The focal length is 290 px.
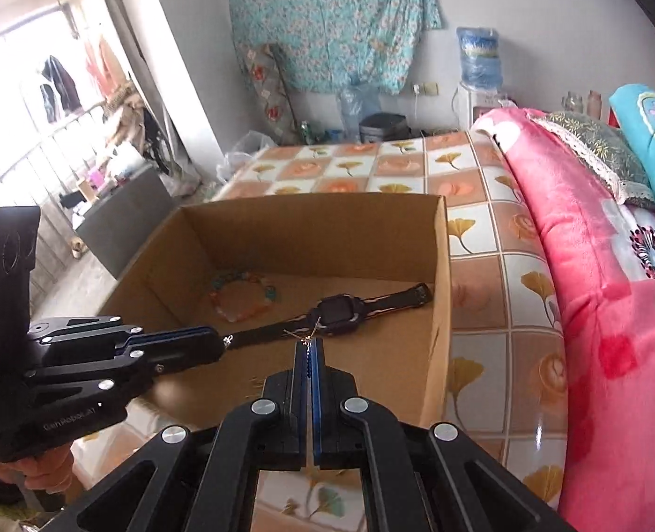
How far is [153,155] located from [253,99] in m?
0.807

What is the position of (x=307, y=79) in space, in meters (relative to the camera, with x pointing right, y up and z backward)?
(-0.114, 1.266, -1.658)

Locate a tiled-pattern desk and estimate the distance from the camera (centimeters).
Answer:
(487,299), 26.1 centimeters

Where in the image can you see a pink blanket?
(591, 275)

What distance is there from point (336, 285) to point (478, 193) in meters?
0.253

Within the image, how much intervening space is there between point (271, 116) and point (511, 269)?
184.2 cm

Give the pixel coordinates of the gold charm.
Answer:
(307,338)

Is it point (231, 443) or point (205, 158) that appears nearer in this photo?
point (231, 443)

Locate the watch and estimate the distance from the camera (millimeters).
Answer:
(338, 315), 280 millimeters

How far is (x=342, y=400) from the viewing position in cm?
8.0

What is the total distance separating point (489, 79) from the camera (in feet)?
3.933

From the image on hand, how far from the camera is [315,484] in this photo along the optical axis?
183 mm

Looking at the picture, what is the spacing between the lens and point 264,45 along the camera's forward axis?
1402mm

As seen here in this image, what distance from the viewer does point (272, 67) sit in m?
1.498

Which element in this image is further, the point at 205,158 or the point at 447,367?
the point at 205,158

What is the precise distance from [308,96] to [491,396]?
2034mm

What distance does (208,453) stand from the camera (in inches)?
2.40

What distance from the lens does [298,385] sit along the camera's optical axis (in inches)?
3.41

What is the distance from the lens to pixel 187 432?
62 millimetres

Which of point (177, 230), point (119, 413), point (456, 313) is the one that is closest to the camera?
point (119, 413)

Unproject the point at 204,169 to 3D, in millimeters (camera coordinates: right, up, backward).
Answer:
(-810, 656, -1721)
